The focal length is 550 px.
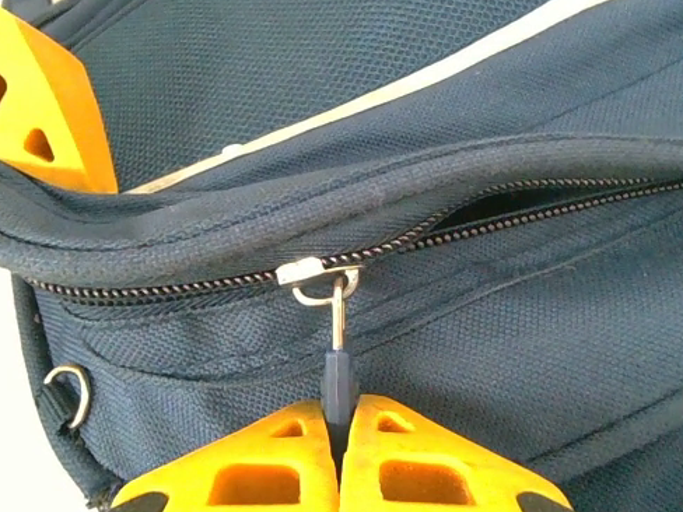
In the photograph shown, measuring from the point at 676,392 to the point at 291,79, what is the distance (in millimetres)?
119

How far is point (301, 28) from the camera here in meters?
0.15

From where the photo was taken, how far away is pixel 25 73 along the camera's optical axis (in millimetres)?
96

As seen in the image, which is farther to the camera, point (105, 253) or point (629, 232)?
point (629, 232)

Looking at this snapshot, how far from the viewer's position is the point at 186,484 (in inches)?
2.63

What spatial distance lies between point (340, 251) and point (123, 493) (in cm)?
5.7

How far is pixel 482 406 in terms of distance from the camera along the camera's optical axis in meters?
0.12

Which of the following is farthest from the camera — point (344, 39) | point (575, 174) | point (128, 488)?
point (344, 39)

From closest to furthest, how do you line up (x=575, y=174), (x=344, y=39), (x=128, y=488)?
(x=128, y=488) < (x=575, y=174) < (x=344, y=39)

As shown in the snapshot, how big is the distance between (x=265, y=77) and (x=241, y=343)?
0.07 metres

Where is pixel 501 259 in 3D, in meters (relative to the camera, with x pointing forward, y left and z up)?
(0.127, -0.037, -0.001)

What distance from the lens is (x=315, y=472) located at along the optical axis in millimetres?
70

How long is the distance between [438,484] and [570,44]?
108mm

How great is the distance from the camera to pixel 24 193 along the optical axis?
9.7cm

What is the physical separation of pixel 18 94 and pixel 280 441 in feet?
0.25

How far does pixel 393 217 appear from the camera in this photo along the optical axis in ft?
0.35

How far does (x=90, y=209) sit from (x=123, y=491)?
5.6cm

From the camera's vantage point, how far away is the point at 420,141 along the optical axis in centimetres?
13.3

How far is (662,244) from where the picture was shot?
127 millimetres

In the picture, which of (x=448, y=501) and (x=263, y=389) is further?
(x=263, y=389)

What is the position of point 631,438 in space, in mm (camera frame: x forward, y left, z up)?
(119, -62, -39)

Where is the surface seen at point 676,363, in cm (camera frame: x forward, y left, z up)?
(12.2, -7.4, -2.3)
